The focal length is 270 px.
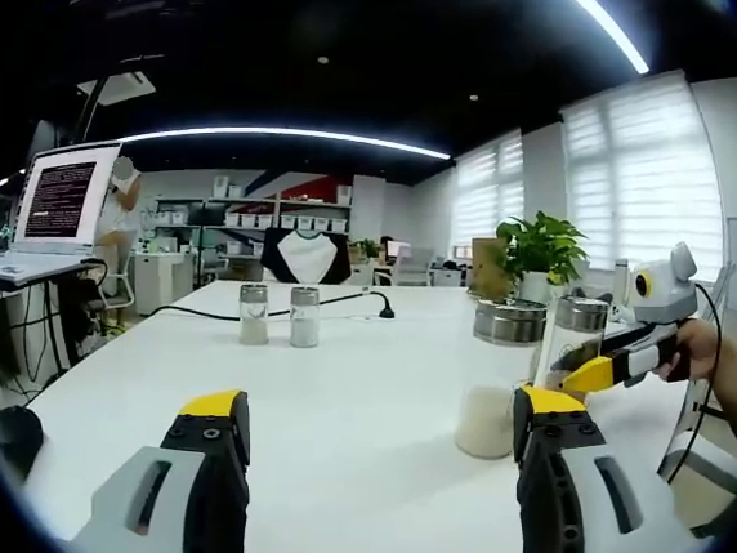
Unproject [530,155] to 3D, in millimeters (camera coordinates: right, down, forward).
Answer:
(1864, -1418, 2525)

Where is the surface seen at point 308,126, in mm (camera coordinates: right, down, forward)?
(-908, -2190, 3504)

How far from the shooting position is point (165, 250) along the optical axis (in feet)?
10.596

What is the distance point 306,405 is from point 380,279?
270.3 centimetres

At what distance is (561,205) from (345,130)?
3.082 meters

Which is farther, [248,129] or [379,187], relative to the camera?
[379,187]

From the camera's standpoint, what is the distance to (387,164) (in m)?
4.991

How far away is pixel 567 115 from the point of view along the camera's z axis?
190.9 centimetres

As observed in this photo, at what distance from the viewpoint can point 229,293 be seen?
800 millimetres

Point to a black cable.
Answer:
(387, 312)

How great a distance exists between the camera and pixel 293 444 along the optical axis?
6.96 inches

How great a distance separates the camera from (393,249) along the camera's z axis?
351.5 cm

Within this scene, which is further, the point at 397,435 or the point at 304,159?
the point at 304,159

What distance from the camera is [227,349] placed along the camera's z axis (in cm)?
34.8

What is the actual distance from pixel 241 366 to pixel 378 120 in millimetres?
3777

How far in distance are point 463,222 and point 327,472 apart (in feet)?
13.829

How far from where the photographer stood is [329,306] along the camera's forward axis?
28.45 inches

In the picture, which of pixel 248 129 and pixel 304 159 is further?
pixel 304 159
